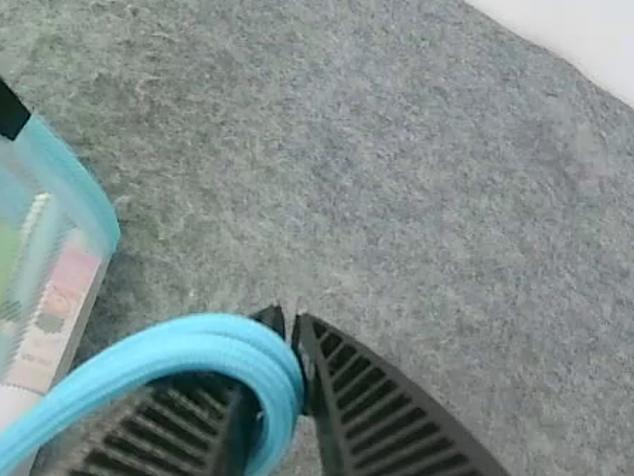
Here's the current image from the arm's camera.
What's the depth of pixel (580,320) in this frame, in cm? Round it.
The depth is 38 centimetres.
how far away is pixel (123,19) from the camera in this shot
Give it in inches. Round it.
It's roughly 14 inches from the lens.
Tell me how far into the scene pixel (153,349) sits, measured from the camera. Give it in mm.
The depth is 111 millimetres.
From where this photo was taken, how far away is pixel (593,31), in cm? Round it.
Somewhere near 46 centimetres.
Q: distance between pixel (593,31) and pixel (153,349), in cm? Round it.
Around 46 centimetres.
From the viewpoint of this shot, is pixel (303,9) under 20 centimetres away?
Nope.
